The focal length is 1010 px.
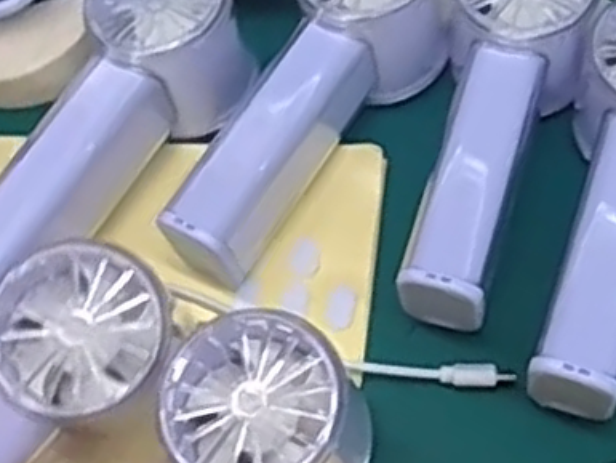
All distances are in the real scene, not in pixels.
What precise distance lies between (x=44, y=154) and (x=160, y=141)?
5.0cm

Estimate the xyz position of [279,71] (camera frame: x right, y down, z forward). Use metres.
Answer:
(-0.011, -0.060, 0.382)

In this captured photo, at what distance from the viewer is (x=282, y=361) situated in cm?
30.2

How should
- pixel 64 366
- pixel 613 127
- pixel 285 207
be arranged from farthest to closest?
pixel 285 207
pixel 613 127
pixel 64 366

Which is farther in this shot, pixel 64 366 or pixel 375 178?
pixel 375 178

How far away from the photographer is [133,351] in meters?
0.328

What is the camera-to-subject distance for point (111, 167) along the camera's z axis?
39.1 cm

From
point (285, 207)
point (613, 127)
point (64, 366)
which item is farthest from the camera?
point (285, 207)

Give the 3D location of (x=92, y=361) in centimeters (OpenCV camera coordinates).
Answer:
(-6.6, 4.0, 32.0)

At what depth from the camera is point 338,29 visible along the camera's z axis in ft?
1.260

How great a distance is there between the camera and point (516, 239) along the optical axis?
377 mm

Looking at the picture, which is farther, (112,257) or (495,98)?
(495,98)

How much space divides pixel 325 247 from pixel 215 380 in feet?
0.312

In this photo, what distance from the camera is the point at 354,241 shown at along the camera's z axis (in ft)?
1.263

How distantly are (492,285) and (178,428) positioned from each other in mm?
129

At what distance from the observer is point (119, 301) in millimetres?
320

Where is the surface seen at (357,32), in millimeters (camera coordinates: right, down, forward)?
(19, -76, 382)

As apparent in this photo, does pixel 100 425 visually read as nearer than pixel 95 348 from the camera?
No

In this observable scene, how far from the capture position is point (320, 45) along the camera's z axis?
38.4cm

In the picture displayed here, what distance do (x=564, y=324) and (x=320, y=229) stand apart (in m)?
0.107

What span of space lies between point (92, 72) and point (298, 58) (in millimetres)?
77

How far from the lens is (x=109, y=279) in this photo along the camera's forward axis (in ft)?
1.046
